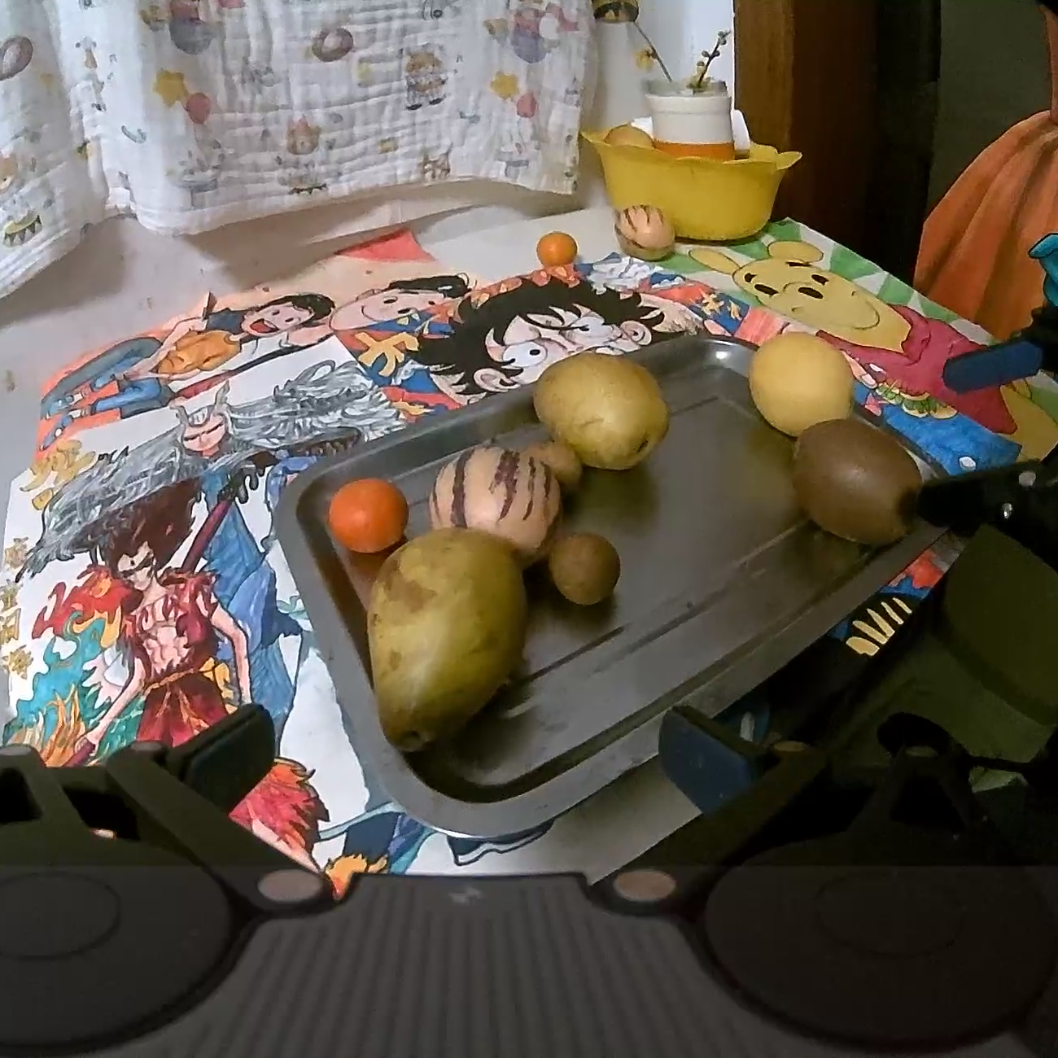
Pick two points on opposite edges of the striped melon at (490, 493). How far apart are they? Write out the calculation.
Physical span ≈ 4.9 cm
Opposite edges: (437, 476), (558, 516)
Span in pixels = √((558 - 437)² + (516 - 476)²) = 127 px
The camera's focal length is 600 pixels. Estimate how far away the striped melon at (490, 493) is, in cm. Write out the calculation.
Depth = focal length · physical span / span in pixels = 600 · 4.9 / 127 = 23.1 cm
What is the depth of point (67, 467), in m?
0.324
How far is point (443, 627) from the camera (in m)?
0.176
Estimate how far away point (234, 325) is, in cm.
45.6
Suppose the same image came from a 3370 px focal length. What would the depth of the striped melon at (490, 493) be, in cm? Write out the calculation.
Depth = focal length · physical span / span in pixels = 3370 · 4.9 / 127 = 130.0 cm
